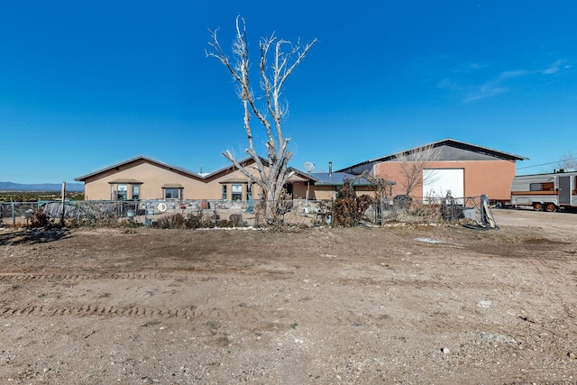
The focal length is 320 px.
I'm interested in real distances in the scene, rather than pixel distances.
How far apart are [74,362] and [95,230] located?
11.2 metres

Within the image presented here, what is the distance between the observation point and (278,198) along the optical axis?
14.8 metres

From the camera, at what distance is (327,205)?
1494 cm

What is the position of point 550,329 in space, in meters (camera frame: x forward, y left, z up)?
(4.01, -3.24, -1.70)

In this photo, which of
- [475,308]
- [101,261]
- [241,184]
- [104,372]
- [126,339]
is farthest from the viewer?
[241,184]

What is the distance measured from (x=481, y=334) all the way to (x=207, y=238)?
29.7 feet

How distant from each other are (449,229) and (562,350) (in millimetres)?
10723

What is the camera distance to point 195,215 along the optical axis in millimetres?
15023

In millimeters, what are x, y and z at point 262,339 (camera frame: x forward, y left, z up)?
(3771, 299, -1711)

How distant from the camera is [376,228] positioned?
13.8m

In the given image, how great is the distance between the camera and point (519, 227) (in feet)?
46.4

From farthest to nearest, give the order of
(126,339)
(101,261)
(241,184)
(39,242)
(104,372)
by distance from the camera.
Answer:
(241,184), (39,242), (101,261), (126,339), (104,372)

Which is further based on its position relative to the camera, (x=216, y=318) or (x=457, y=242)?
(x=457, y=242)

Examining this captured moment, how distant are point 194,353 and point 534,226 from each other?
54.1ft

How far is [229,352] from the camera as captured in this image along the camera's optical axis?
349cm

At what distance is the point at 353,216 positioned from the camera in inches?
561

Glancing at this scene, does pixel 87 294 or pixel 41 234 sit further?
pixel 41 234

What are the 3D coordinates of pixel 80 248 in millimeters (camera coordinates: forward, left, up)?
(9602, 6158, -1656)

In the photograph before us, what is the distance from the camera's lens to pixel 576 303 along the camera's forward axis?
4934mm

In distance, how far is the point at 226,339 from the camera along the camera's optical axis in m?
3.77

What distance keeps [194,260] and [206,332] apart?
425cm

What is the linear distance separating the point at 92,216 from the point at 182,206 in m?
10.4

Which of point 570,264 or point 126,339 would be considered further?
point 570,264
